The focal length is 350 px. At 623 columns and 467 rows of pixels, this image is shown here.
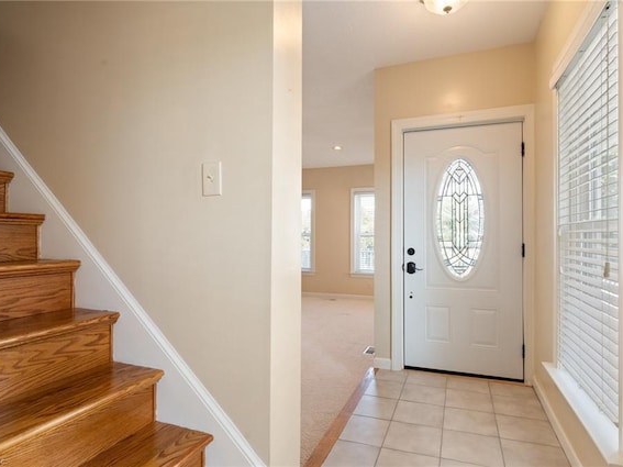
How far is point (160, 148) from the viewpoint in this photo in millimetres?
1418

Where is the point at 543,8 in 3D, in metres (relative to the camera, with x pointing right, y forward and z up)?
(1.47, 2.16, 1.42)

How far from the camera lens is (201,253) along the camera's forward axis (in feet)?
4.41

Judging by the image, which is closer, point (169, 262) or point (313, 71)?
point (169, 262)

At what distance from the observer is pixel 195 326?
1.36m

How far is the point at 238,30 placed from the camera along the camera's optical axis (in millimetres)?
1286

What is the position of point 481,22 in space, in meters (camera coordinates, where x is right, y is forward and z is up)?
(1.16, 2.33, 1.43)

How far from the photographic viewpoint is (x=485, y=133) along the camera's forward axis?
270cm

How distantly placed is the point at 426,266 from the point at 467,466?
4.93ft

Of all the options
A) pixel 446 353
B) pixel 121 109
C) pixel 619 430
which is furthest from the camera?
pixel 446 353

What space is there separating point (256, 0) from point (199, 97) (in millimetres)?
403

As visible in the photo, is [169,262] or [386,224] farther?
[386,224]

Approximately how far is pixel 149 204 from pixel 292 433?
42.9 inches

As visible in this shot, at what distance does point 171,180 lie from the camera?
1.40 meters

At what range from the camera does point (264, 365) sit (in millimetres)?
1240

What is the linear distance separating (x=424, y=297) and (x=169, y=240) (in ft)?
7.13

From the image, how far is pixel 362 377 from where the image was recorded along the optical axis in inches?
110

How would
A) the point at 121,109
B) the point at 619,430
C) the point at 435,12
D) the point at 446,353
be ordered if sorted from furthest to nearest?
1. the point at 446,353
2. the point at 435,12
3. the point at 121,109
4. the point at 619,430

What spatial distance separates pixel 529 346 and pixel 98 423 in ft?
8.96

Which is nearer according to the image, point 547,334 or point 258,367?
point 258,367

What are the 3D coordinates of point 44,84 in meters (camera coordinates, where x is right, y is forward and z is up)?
(-1.24, 1.64, 0.69)

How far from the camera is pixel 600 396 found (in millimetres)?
1445

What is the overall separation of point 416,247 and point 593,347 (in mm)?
1506
